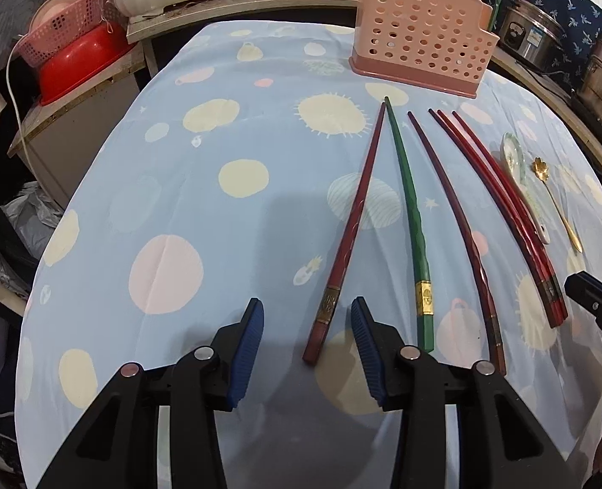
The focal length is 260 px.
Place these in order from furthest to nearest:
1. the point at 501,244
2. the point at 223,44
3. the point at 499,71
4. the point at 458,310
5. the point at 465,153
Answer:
the point at 499,71 → the point at 223,44 → the point at 465,153 → the point at 501,244 → the point at 458,310

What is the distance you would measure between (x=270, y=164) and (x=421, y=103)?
19.1 cm

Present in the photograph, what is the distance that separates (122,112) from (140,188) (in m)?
0.41

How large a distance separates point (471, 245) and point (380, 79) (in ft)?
0.75

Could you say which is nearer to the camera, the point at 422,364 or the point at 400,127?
the point at 422,364

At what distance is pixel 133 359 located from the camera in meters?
0.10

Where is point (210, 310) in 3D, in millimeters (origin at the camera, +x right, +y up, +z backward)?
(-46, -33, -124)

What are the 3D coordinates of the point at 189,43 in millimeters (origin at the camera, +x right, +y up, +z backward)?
(-176, 309, -286)

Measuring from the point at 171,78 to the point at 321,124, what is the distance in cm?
19.8

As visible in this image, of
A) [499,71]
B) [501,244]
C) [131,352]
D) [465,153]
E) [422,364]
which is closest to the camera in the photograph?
[422,364]

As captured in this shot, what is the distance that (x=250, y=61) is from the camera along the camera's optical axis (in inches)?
10.06

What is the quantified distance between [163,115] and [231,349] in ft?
0.74

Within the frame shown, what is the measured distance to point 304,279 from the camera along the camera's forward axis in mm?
136

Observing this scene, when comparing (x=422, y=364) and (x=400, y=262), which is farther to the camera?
(x=400, y=262)

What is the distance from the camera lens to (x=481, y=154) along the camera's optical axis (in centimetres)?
19.8

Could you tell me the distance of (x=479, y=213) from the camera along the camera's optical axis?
0.536 feet

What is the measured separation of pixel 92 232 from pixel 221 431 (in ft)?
0.49

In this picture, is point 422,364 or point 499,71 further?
point 499,71

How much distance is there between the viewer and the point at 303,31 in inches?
11.83

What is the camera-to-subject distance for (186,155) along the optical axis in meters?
0.18

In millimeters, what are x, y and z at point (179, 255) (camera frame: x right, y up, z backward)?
(-69, -7, -137)

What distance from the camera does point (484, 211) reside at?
6.49 inches

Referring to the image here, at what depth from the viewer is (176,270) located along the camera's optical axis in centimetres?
13.2
